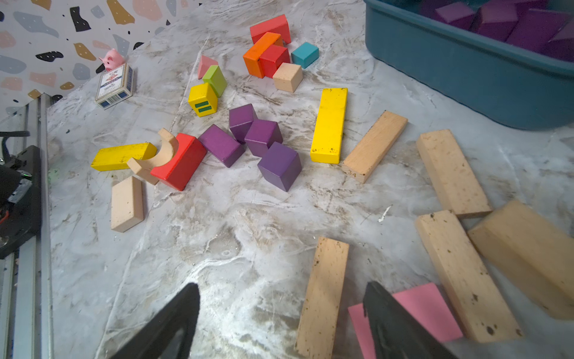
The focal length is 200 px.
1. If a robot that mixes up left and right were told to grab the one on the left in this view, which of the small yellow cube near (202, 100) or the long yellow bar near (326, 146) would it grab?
The long yellow bar
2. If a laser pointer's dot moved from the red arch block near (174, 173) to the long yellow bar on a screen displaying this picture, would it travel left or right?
Right
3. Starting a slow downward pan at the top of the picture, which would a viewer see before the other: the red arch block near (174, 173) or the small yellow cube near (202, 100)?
The small yellow cube
